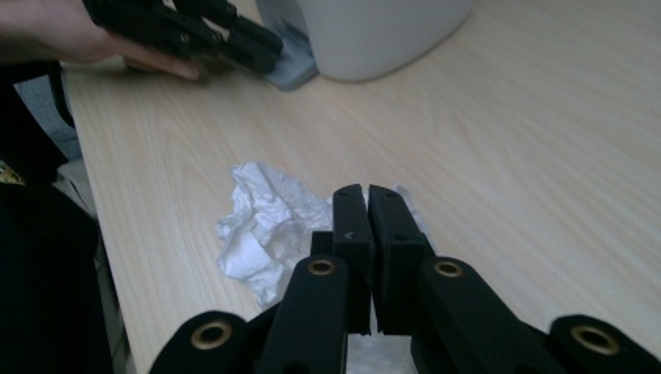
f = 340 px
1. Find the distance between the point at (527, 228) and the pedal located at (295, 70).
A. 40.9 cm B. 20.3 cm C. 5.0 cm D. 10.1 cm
B
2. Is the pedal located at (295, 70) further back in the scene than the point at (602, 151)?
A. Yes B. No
A
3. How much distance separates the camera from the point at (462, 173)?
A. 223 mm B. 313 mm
A
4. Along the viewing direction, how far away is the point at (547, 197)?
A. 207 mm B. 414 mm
A
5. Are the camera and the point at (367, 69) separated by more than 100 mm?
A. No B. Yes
B
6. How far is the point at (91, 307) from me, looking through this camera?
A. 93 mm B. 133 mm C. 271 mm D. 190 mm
C
